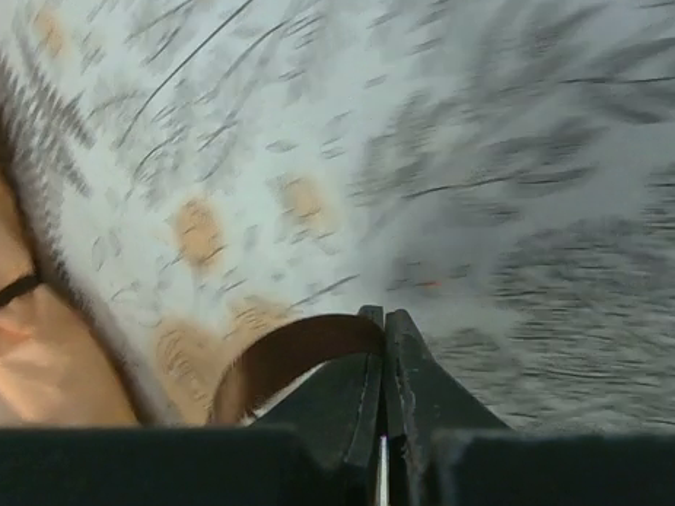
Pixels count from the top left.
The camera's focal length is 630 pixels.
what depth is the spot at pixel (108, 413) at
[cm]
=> 24.3 centimeters.
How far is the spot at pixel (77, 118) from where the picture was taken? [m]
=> 0.209 meters.
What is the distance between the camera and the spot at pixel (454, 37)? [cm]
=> 12.5 centimeters.
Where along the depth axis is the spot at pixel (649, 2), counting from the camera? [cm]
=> 10.2 centimeters.
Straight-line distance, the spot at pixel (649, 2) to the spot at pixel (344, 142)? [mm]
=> 72 millimeters.
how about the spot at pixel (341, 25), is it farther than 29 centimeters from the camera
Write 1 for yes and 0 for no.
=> 0
